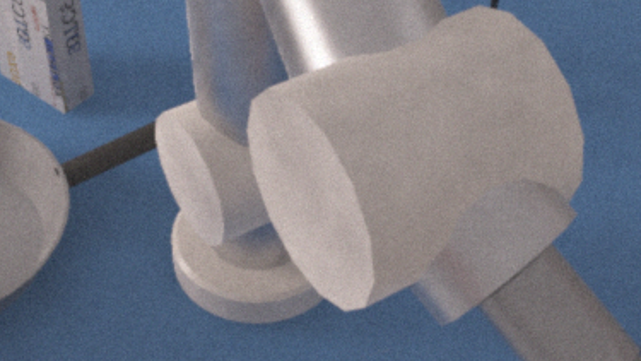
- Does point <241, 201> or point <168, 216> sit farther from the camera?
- point <168, 216>
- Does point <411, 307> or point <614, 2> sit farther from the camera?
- point <614, 2>
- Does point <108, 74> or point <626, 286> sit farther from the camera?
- point <108, 74>
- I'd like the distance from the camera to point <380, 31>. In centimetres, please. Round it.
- about 56 centimeters
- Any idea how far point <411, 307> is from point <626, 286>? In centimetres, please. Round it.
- about 19 centimeters
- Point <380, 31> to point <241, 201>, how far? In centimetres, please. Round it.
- about 35 centimeters
